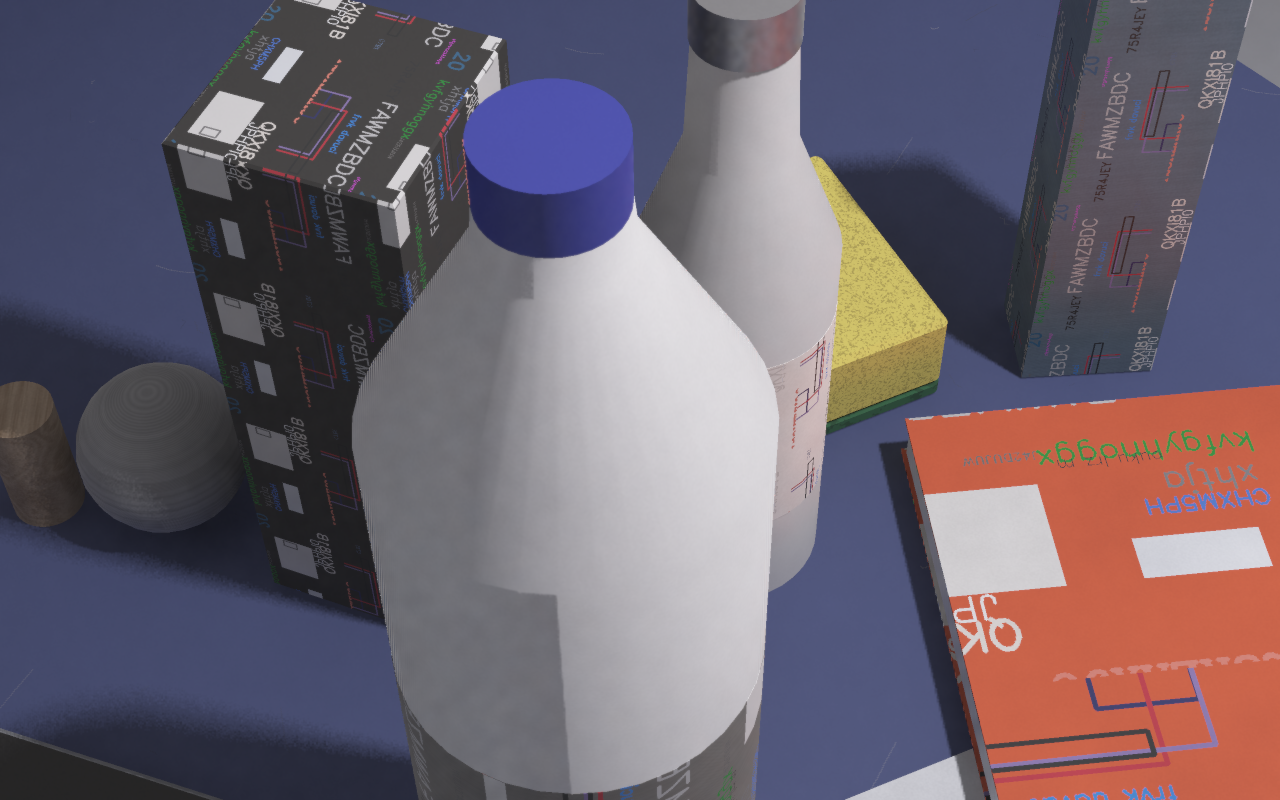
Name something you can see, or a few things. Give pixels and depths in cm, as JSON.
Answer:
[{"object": "cylinder", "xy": [37, 457], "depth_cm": 67.2}, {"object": "box", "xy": [322, 245], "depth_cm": 53.6}]

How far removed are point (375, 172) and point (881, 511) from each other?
0.251 meters

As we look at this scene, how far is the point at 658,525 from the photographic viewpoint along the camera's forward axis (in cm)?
39.3

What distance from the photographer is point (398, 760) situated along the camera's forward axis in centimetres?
63.8

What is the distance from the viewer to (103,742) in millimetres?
643

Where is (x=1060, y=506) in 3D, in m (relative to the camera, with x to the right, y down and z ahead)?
(0.138, 0.035, 0.674)

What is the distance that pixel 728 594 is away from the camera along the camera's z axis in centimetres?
42.1

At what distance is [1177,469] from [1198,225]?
13.9 centimetres

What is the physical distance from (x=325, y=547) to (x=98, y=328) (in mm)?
162

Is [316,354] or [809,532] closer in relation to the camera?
[316,354]

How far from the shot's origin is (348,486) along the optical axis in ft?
2.030

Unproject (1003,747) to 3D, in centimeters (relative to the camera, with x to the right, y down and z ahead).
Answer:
(10.9, 10.5, 61.7)

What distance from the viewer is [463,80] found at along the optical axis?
54.3 centimetres

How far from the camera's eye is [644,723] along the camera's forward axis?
43.6cm

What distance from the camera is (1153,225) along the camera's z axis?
0.679m

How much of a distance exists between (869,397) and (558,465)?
34.4 centimetres

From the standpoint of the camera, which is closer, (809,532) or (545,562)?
(545,562)

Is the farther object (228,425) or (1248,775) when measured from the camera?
(228,425)
